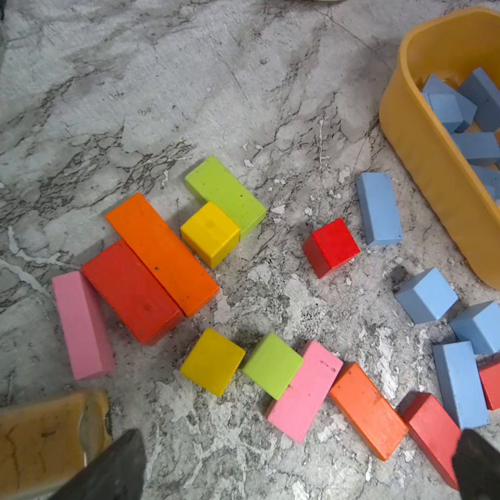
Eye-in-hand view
Looking through the wrist camera, the vertical separation between the gripper's forward line and the yellow tray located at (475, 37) is 13.7 cm up.
Relative to the end effector, the yellow cube located at (210, 232) falls on the left.
From the fingertips, the distance to the red cube located at (329, 248) comes to 15.0 cm.
